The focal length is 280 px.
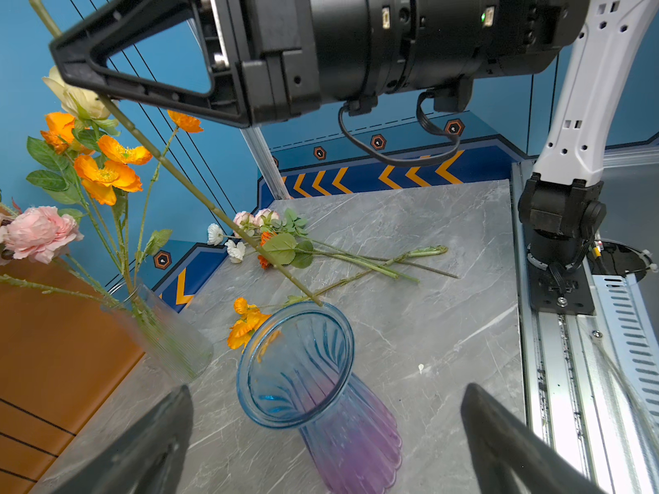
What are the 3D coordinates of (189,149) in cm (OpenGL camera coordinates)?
(-38.4, 24.9, -75.1)

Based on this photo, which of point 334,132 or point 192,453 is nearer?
point 192,453

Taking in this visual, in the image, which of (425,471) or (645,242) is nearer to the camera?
(425,471)

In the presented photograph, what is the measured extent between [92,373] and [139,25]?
703mm

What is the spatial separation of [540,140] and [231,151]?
2.726ft

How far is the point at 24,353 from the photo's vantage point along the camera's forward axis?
0.491m

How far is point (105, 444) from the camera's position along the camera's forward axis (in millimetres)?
492

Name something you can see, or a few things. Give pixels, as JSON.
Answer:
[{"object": "single orange flower", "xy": [246, 320]}]

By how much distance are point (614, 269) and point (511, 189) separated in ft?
0.834

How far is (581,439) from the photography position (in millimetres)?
300

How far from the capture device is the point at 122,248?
0.398 m

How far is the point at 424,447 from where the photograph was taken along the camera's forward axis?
337 mm

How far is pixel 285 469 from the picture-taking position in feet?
1.209

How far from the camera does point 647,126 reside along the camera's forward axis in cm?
55.0

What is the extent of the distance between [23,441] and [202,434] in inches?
13.68

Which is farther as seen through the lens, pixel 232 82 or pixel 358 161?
pixel 358 161

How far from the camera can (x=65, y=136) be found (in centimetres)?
40.2

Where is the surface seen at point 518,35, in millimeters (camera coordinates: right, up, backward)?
(104, 108, -150)
